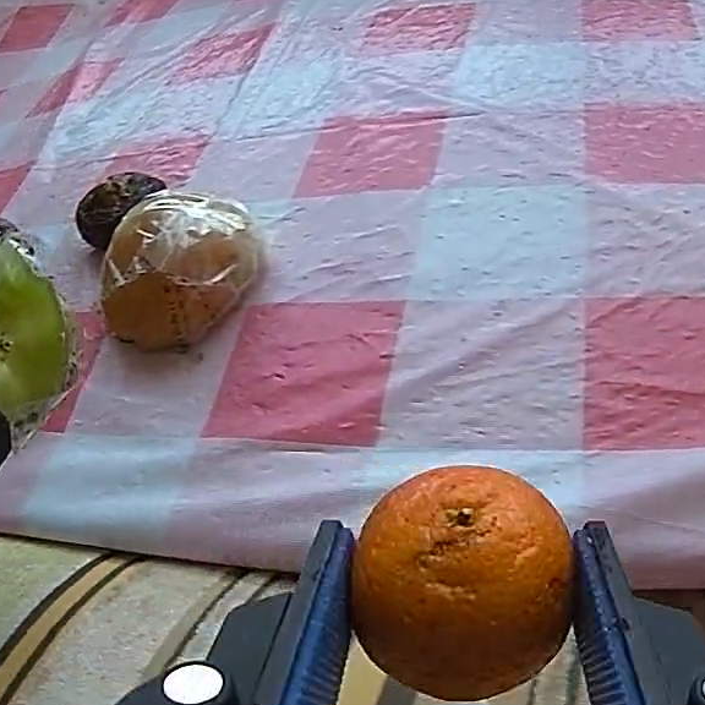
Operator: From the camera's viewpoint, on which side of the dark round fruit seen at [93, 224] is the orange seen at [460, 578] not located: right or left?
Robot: left
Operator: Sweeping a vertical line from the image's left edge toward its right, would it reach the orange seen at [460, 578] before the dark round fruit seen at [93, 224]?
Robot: no
